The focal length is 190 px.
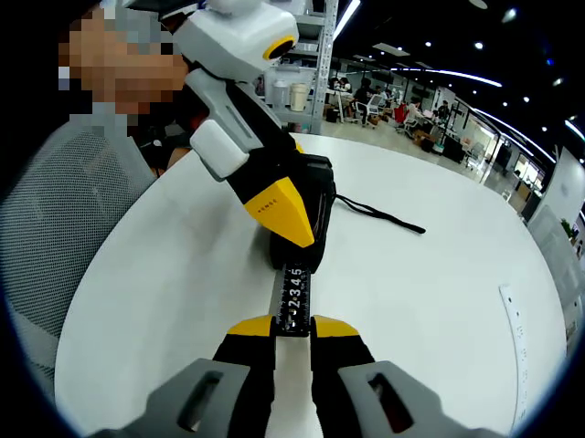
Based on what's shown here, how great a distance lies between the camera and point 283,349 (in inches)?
4.81

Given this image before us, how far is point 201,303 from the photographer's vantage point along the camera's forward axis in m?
0.141

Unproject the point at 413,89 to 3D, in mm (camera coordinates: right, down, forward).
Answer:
(3496, -3928, 3826)

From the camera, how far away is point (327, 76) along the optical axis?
27.50 inches

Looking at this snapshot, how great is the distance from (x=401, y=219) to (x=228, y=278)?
23.5 cm

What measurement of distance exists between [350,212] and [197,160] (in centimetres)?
29.6

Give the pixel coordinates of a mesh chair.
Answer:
(63, 200)

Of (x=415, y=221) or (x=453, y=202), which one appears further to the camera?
(x=453, y=202)

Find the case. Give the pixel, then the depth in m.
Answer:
(320, 197), 0.139 m

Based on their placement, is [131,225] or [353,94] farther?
[353,94]

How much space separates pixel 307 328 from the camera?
11.3 cm

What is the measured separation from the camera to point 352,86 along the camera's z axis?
160.69 inches

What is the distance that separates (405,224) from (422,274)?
0.255 feet

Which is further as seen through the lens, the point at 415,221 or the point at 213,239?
the point at 415,221

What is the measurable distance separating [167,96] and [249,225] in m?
0.158

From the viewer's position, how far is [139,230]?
0.619ft

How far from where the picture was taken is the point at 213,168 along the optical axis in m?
0.100

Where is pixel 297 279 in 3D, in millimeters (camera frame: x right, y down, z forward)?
(3, 43, 143)

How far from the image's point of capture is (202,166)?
1.024ft
